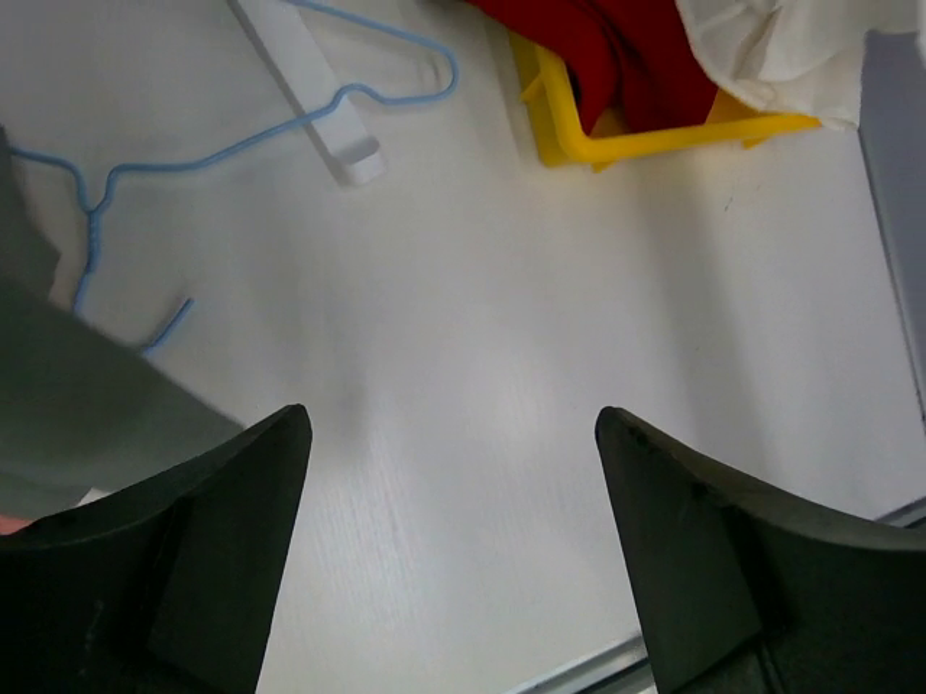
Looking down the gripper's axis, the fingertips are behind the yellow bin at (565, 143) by 24 centimeters.
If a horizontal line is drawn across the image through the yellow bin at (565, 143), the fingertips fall below it.
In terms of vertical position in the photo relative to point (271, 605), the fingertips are further up.
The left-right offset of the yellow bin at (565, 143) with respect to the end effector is 6 centimeters right.
